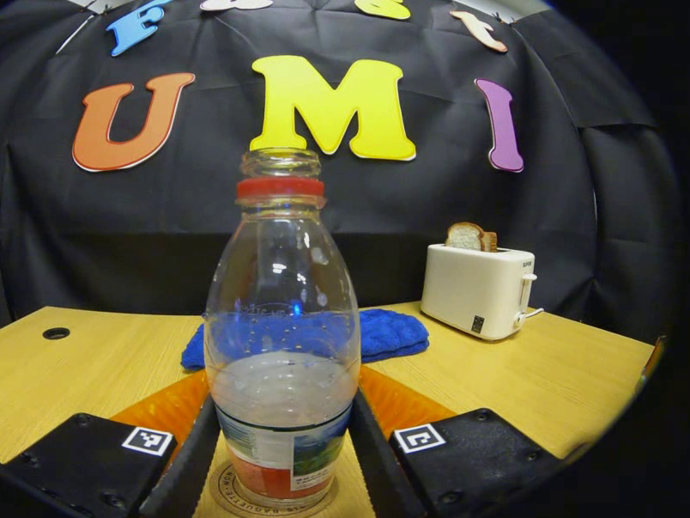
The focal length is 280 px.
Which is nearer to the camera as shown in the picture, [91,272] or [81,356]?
[81,356]

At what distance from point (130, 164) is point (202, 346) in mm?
413

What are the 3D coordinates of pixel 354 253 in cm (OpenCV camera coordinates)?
(1.9, -1.1, 52.2)

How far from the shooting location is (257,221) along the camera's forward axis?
8.5 cm

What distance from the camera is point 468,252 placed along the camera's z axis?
439mm

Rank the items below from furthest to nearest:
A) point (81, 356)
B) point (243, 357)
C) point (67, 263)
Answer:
point (67, 263) > point (81, 356) > point (243, 357)

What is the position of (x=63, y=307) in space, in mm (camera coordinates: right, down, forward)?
(-604, 133, 352)

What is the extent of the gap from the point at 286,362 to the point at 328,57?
672 millimetres

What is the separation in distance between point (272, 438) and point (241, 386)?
2.7 centimetres

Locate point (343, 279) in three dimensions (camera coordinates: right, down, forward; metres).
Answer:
(0.000, 0.008, 0.095)

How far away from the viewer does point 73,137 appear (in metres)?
0.31

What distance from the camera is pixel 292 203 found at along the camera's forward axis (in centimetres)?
8.6

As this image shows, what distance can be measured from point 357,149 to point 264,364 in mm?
504

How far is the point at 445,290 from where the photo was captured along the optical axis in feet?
1.57

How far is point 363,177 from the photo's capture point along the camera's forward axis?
0.51 meters

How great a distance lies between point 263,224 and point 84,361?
35.8cm

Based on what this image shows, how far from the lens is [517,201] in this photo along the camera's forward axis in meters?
0.60

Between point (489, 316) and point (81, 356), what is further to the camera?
point (489, 316)

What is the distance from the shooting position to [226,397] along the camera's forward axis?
0.08m

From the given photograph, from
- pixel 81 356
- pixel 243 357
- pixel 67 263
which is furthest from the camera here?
pixel 67 263

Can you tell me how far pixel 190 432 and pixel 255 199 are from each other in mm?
95

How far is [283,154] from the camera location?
86 mm
